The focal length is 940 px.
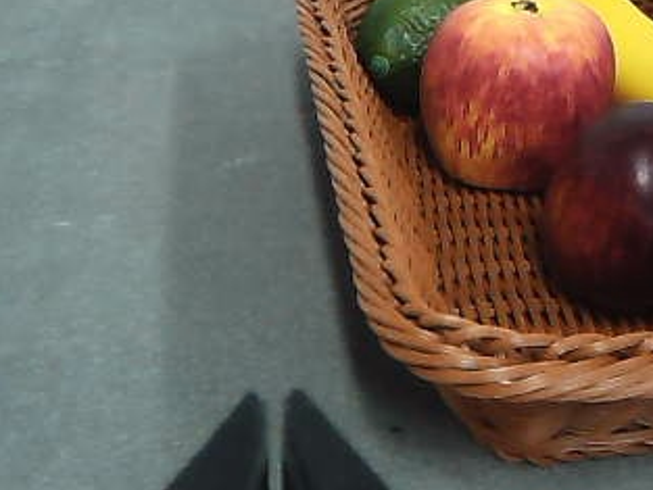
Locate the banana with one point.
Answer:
[616, 7]

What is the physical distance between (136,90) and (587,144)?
0.810ft

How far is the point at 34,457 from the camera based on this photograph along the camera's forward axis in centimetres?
27.1

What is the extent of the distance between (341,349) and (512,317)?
0.055m

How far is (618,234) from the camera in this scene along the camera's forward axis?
0.909ft

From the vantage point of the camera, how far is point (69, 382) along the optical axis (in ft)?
0.968

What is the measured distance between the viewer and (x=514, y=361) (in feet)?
0.711

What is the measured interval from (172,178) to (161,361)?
4.43 inches

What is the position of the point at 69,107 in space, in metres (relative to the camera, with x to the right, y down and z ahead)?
(-0.123, -0.066, 0.446)

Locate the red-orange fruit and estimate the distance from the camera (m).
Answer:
(516, 86), 0.324 m

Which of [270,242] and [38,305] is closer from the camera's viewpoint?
[38,305]

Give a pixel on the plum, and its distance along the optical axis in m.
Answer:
(651,201), 0.271 m

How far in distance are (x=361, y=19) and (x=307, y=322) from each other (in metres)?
0.158

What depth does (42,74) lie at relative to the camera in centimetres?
47.7

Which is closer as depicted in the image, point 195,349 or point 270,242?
point 195,349

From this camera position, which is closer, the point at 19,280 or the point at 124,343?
the point at 124,343

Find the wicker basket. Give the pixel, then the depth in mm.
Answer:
(595, 380), 213 mm

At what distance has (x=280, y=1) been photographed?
55.7 centimetres

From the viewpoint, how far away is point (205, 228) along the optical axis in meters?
0.363

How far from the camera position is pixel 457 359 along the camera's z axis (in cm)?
21.7

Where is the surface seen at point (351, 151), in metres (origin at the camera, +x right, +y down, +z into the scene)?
(0.008, -0.029, 0.288)

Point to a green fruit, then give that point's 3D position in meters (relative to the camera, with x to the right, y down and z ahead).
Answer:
(418, 21), at (0.037, -0.091, 0.384)
